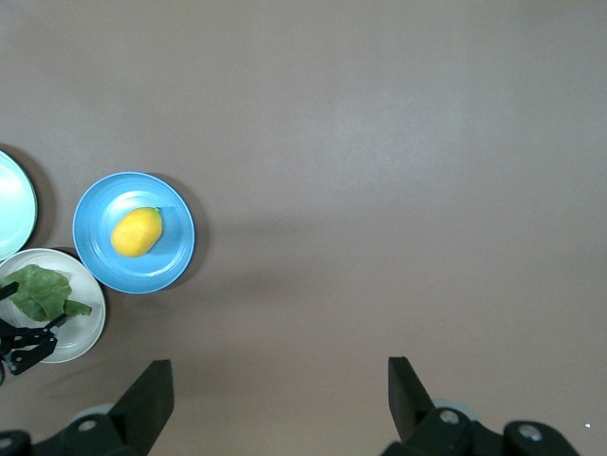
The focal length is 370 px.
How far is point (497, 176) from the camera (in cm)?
56.9
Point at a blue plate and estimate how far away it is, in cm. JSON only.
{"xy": [123, 192], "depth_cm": 58.1}
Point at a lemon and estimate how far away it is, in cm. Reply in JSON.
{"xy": [137, 232], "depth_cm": 53.5}
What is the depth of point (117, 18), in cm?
56.3
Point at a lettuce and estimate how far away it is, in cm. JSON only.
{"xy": [41, 296], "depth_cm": 59.1}
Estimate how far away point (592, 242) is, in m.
0.577
